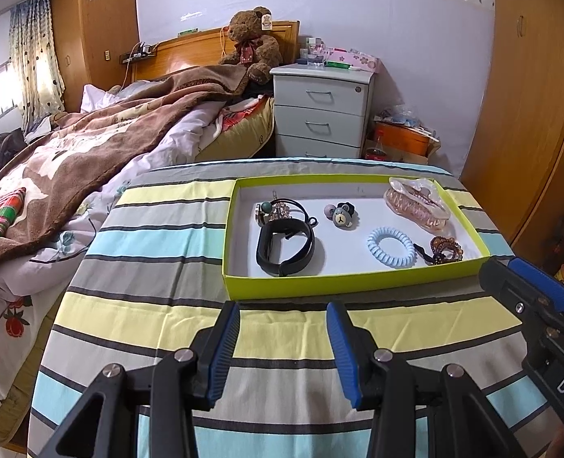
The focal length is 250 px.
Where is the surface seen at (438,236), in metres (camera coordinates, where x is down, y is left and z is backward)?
(0.007, -0.190, -0.261)

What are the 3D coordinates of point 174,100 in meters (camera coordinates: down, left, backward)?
(-0.535, 0.438, -0.866)

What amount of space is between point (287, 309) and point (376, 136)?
110.4 cm

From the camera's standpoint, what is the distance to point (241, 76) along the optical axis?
993 millimetres

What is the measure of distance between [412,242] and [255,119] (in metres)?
0.874

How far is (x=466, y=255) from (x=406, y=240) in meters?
0.088

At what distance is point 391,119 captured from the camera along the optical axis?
3.665ft

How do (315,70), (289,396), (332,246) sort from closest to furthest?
1. (289,396)
2. (332,246)
3. (315,70)

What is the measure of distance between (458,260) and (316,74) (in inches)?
34.33

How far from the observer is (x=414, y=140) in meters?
1.047

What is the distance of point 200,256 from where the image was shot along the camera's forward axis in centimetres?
24.8

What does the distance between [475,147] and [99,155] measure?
5.317 ft

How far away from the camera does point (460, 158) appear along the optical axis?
1157 mm

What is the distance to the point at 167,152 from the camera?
0.580m

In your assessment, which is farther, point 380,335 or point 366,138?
point 366,138

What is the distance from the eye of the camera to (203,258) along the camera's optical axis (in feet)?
0.806

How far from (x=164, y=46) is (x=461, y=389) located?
6.934 ft

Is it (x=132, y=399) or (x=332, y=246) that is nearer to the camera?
(x=132, y=399)

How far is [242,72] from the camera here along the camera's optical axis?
0.999m

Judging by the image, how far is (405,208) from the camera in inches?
11.05

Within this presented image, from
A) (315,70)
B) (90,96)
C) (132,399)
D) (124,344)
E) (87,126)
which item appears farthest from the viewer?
(90,96)

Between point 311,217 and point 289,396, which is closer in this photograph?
point 289,396

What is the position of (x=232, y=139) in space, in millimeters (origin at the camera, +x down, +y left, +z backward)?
(-327, 178, -865)
